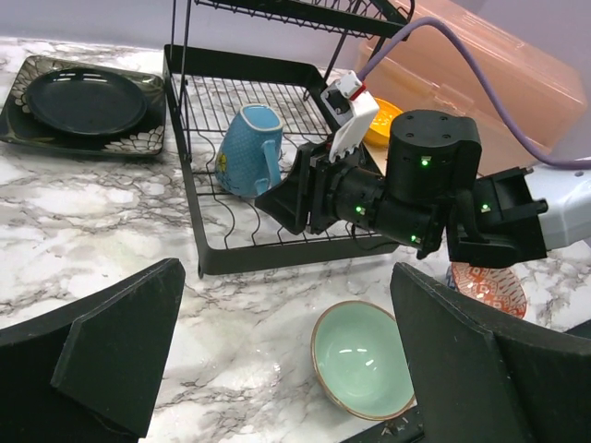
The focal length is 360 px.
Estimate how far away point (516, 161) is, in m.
0.71
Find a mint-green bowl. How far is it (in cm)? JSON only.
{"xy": [357, 353], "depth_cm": 41.1}
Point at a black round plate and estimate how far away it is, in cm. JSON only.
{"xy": [77, 101], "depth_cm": 50.6}
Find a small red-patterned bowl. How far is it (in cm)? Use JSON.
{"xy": [497, 288], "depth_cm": 53.5}
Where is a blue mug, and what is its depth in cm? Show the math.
Location: (247, 161)
Edges: (246, 196), (250, 104)
Size in pixels = √((250 - 246)² + (196 - 104)²) = 92 px
Real size ≈ 11.9 cm
Depth = focal length × real size / size in pixels = 360 × 11.9 / 92 = 46.6 cm
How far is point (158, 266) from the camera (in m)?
0.14
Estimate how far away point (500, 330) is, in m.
0.08
